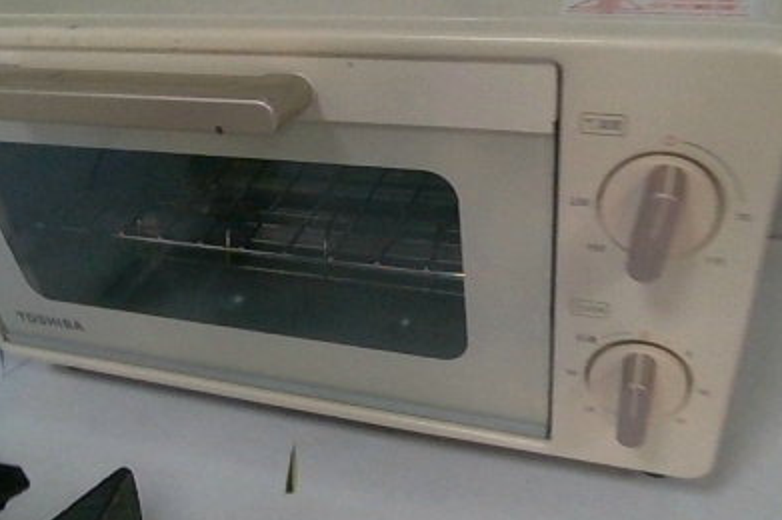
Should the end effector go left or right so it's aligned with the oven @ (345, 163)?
Left.
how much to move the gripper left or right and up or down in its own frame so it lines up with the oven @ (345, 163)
2.2 centimeters to the left, then 2.7 centimeters down.
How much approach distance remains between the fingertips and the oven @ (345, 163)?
19.6 centimeters.
